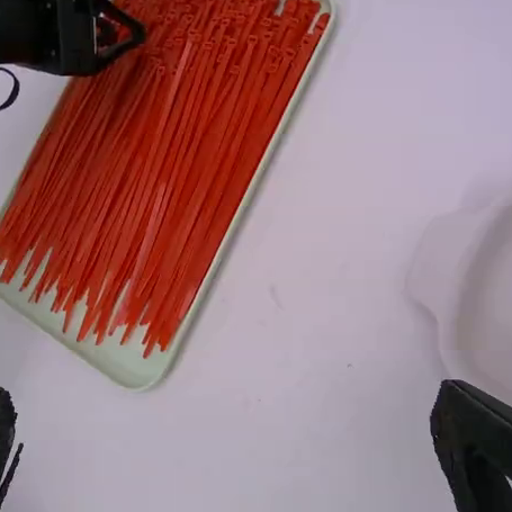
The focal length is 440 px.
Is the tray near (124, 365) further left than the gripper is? Yes
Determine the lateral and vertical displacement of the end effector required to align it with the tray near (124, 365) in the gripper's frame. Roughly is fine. Left by 0.08 meters, down by 0.18 meters
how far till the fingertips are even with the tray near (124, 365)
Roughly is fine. 0.22 meters
